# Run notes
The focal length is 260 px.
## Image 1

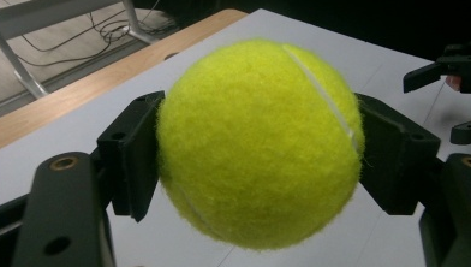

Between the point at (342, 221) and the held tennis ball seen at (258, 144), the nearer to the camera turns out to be the held tennis ball seen at (258, 144).
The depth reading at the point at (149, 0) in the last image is 180.8 centimetres.
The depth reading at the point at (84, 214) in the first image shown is 5.6 centimetres.
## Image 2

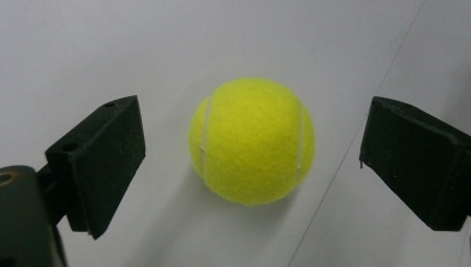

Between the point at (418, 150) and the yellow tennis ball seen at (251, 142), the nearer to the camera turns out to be the point at (418, 150).
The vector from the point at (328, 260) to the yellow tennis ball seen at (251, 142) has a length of 9.6 centimetres.
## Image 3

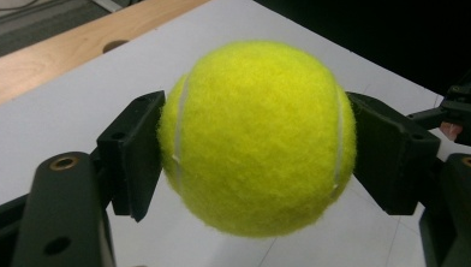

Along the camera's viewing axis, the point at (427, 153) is 7.5 centimetres out.
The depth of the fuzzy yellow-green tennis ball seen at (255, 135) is 7.3 centimetres.
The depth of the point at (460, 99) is 25.8 centimetres.
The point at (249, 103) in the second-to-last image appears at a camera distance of 11.4 centimetres.
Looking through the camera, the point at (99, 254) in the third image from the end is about 4.8 centimetres away.
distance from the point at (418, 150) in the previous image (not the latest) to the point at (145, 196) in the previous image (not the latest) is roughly 13.5 centimetres
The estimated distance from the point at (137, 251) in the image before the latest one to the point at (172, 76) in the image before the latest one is 11.7 centimetres.
